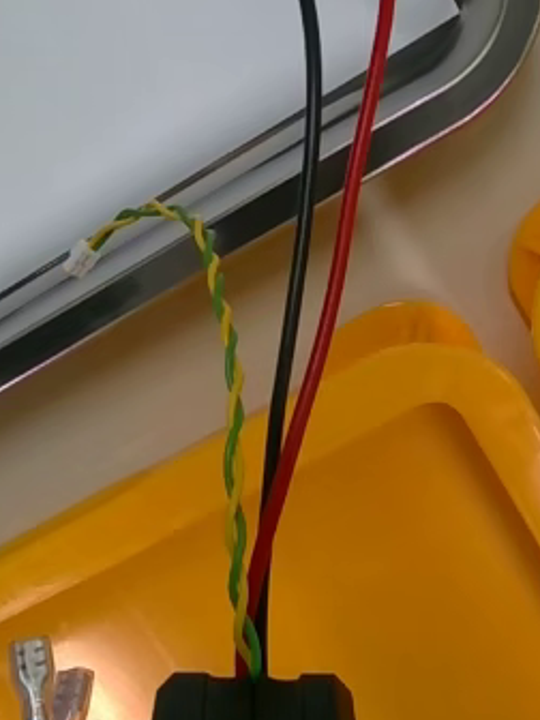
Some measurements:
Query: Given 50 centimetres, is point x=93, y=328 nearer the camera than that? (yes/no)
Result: Yes
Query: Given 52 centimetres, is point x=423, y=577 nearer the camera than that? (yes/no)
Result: Yes
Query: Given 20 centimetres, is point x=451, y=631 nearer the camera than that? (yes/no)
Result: No
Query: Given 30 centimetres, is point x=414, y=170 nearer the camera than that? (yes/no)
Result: Yes
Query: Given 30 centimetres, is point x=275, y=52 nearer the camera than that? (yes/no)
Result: Yes
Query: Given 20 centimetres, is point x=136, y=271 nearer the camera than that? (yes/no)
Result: No
